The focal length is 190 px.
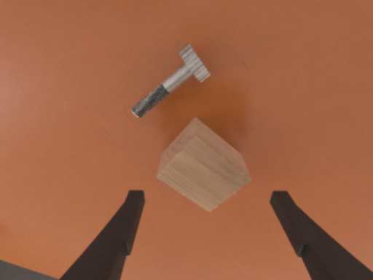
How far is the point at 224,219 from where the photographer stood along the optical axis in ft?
0.527

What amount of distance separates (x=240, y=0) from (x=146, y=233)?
0.609 ft

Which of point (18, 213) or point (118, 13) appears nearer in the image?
point (118, 13)

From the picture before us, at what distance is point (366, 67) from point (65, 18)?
16.5cm

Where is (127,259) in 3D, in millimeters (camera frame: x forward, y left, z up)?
(192, 60, -123)

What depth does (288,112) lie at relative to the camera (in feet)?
0.381

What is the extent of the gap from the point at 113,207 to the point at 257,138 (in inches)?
5.09

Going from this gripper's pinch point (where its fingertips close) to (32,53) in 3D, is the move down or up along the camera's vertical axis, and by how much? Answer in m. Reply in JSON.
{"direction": "up", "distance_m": 0.079}

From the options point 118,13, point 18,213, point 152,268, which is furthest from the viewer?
point 152,268

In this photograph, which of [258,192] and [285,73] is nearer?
[285,73]

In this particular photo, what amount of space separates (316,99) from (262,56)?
43 mm

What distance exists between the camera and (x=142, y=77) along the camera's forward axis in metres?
0.110

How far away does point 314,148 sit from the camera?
0.127 m

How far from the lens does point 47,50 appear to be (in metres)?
0.105

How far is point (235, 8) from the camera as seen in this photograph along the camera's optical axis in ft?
0.306

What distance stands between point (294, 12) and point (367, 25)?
3.8cm

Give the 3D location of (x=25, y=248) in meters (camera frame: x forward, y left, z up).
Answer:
(0.190, 0.164, -0.111)

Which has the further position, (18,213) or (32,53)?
(18,213)

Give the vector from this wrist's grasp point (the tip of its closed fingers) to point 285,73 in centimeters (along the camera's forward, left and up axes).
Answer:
(1.0, -4.5, 6.7)

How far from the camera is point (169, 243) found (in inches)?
7.03

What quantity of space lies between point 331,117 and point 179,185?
0.339 ft

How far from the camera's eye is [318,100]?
0.112 m

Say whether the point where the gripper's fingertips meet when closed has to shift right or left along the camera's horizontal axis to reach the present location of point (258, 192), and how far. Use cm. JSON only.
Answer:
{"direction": "right", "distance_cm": 4.6}

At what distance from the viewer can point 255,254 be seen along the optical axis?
18.0 centimetres

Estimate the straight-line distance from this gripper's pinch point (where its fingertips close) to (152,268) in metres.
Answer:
0.156

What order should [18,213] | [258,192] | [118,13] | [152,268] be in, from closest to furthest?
[118,13] → [258,192] → [18,213] → [152,268]

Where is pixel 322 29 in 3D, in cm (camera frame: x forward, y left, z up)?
(9.6, -7.0, 5.7)
